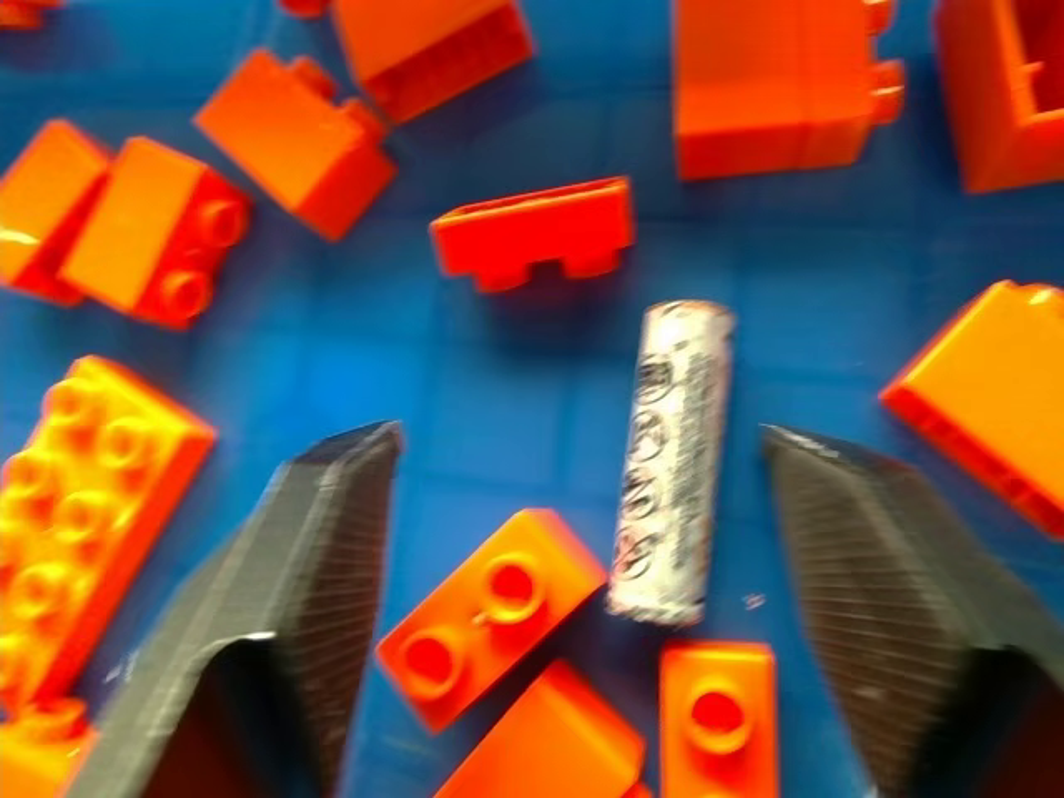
Would you mind estimating how wide the battery is? Report lengths in cm. 1.4 cm
Longest visible extent of the battery? Report lengths in cm. 4.7 cm
From where this photo was taken, how far away is the battery? Report lengths in cm. 9.5 cm
